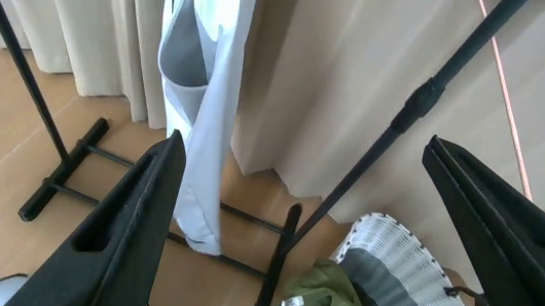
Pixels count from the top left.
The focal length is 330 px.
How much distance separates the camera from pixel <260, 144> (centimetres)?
109.4 centimetres
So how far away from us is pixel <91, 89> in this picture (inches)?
42.7 inches
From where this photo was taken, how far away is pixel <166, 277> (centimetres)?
94.8 centimetres
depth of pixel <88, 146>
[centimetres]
107.3 centimetres
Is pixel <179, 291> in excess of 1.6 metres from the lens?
No
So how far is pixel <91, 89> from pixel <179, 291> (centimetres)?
69.2 centimetres
